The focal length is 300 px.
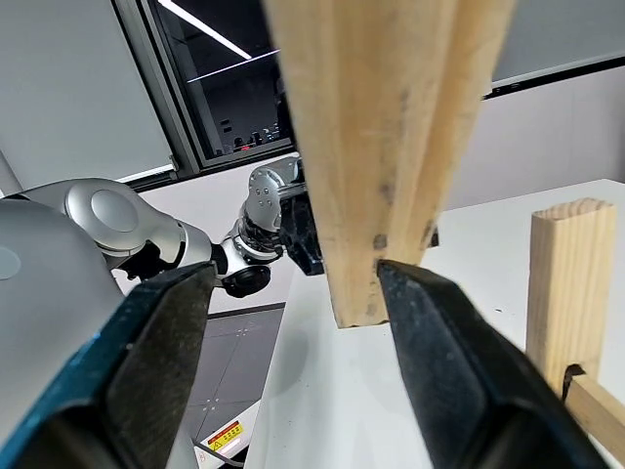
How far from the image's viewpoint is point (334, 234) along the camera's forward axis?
0.337 feet

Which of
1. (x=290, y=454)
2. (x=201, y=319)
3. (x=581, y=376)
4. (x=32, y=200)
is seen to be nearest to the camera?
(x=201, y=319)

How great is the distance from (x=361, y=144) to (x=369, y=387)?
1.116 ft

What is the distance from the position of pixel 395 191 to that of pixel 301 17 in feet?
0.167

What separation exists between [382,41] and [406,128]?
2.2 centimetres

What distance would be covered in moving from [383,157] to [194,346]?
0.076 meters

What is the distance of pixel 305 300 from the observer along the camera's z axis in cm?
56.9

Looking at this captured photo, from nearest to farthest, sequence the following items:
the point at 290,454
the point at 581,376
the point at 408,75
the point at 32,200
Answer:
the point at 408,75
the point at 581,376
the point at 32,200
the point at 290,454

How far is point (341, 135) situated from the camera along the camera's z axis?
78 mm

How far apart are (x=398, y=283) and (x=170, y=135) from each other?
1.551 meters

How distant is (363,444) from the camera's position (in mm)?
296

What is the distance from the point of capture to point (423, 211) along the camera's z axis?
10.0 cm

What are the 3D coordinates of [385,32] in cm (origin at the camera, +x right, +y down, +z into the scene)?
(1.6, -4.5, 6.1)

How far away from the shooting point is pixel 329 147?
0.081 metres

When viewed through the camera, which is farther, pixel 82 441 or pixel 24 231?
pixel 24 231

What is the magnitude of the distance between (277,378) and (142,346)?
0.383 metres

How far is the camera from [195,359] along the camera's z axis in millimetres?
87

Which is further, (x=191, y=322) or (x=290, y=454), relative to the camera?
(x=290, y=454)

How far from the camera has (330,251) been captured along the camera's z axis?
0.110m

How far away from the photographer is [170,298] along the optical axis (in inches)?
2.86

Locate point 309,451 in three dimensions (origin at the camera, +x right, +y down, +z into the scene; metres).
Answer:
(0.001, 0.207, 0.306)

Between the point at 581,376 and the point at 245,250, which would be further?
the point at 245,250

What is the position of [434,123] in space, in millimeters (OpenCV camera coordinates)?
(33, -34, 78)
